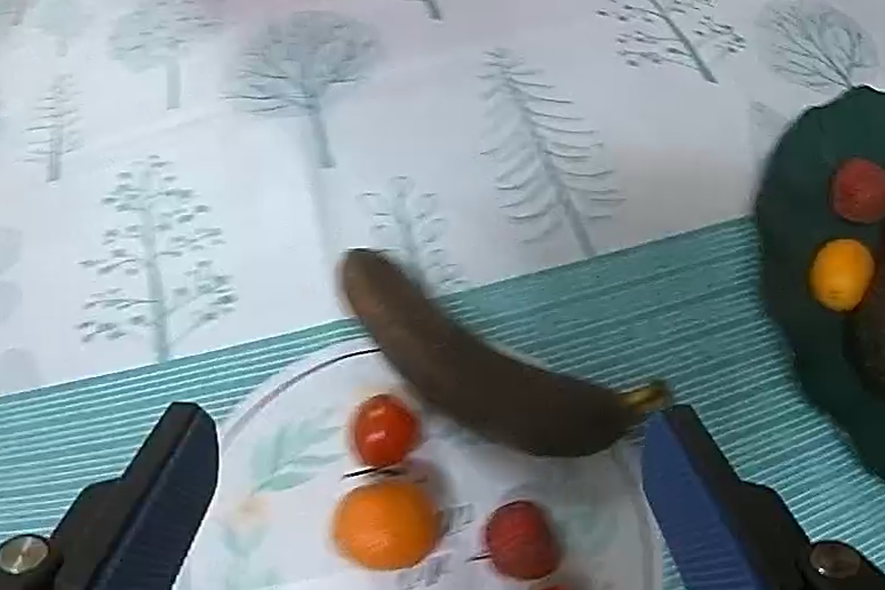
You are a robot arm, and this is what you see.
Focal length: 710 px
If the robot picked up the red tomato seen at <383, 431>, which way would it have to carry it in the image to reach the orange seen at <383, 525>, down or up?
Down.
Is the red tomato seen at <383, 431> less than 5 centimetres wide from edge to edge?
Yep.
